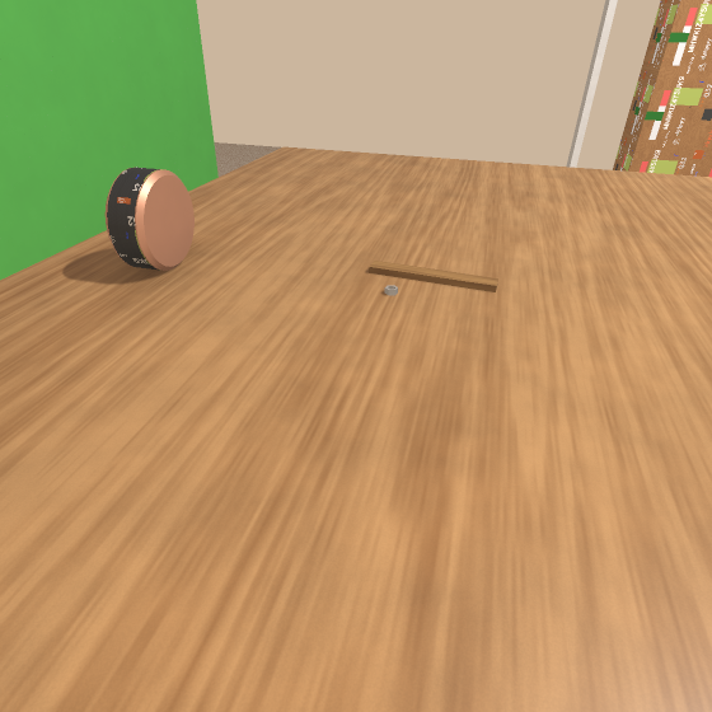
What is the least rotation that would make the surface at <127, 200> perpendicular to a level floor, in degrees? 39 deg
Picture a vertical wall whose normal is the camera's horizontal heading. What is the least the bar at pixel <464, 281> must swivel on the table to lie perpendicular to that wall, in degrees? 72 deg
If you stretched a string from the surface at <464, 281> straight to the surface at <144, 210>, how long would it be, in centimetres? 26.9 centimeters
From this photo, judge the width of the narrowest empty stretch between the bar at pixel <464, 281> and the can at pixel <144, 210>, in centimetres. 17.0 centimeters
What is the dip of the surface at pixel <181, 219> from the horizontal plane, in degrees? 90 deg
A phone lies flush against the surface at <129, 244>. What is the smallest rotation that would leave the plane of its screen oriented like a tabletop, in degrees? 80 deg
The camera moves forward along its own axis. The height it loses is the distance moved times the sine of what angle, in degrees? 33 deg
